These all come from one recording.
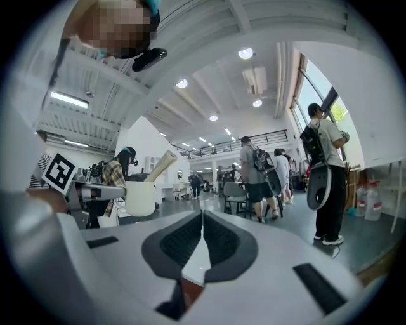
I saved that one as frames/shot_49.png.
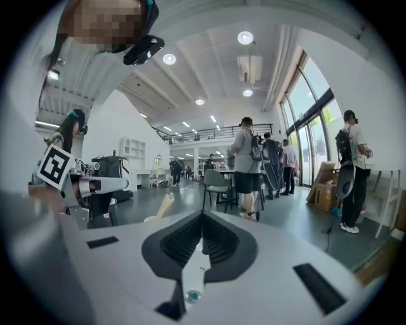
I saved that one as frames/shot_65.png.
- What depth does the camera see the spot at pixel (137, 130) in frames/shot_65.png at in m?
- 3.29 m
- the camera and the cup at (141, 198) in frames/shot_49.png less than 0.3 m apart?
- Yep
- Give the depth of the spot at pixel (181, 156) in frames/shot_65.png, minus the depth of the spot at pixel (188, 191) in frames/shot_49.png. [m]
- 2.31 m
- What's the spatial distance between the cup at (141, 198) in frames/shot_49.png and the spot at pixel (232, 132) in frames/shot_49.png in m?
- 7.93 m
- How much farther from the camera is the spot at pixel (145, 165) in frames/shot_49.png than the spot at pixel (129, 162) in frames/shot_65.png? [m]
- 0.48 m
